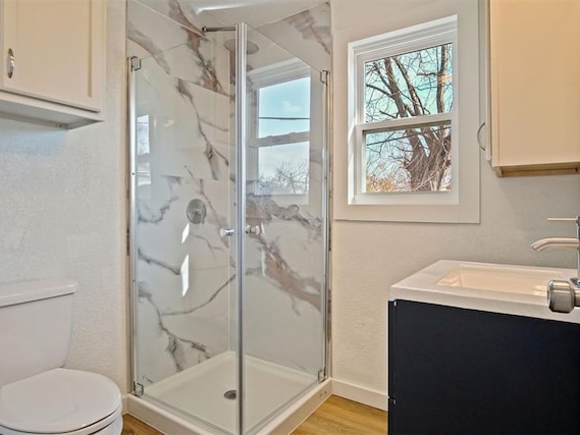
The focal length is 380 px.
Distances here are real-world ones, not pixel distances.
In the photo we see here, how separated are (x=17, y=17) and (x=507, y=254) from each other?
83.6 inches

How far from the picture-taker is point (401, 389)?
1.14 metres

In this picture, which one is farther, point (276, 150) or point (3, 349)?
point (276, 150)

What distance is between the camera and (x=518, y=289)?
1.47 m

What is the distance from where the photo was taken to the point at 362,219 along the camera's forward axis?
211 centimetres

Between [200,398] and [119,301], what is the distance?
66cm

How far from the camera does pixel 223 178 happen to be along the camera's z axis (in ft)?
7.13

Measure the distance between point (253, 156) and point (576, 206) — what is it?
1.42 m

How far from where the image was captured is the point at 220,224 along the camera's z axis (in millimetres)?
2160

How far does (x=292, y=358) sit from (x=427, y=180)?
124 cm

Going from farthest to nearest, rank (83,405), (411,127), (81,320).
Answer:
(411,127)
(81,320)
(83,405)

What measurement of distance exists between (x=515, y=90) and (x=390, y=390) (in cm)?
107

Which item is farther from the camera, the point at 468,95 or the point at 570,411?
the point at 468,95

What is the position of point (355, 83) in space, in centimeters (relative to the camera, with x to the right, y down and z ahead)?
(38, -78, 222)

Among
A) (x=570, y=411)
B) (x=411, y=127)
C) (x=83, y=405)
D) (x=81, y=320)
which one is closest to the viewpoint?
(x=570, y=411)

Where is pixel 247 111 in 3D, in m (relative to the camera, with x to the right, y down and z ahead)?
(-0.21, -0.52, 1.86)

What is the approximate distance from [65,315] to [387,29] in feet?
6.80

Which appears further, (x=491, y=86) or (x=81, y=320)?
(x=81, y=320)

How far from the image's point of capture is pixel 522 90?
4.24 feet

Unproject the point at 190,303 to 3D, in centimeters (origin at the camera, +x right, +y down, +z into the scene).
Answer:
(-61, 52, 231)

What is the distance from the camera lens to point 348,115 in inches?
85.3

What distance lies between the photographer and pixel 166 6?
86.4 inches

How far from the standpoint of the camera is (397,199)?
6.91ft
